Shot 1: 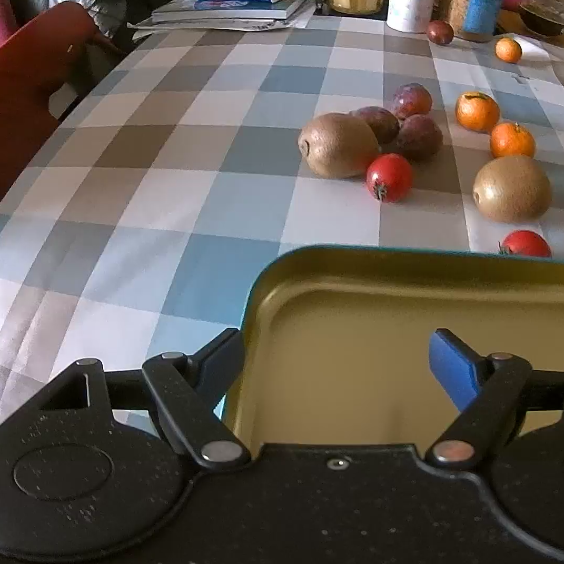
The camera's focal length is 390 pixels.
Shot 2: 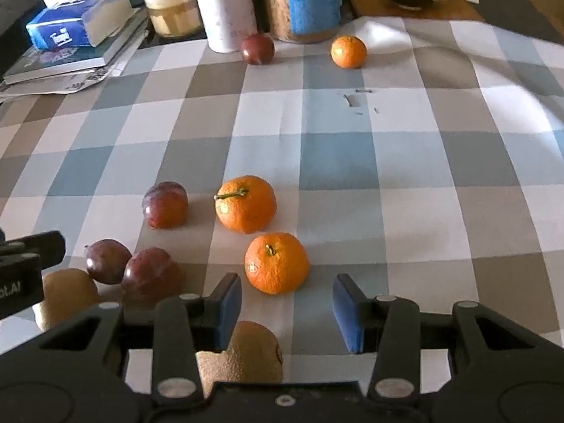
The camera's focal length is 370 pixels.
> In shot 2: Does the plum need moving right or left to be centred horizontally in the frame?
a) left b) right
b) right
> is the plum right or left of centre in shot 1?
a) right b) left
a) right
